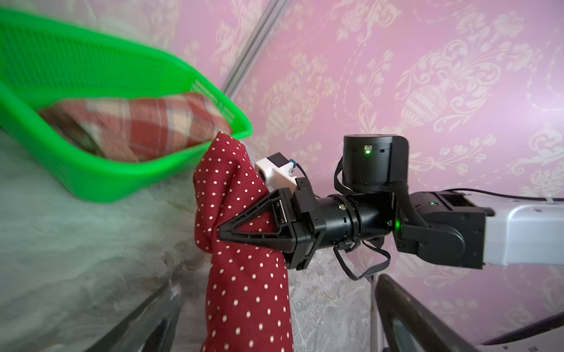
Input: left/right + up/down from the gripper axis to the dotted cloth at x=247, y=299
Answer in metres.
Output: 0.027 to the left, 0.078 down
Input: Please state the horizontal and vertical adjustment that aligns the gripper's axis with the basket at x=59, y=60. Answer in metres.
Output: 0.325 to the left, 0.095 up
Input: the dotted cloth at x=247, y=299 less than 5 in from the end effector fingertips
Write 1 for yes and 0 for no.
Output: 1
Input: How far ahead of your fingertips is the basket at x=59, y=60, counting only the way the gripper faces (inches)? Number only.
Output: 10.6
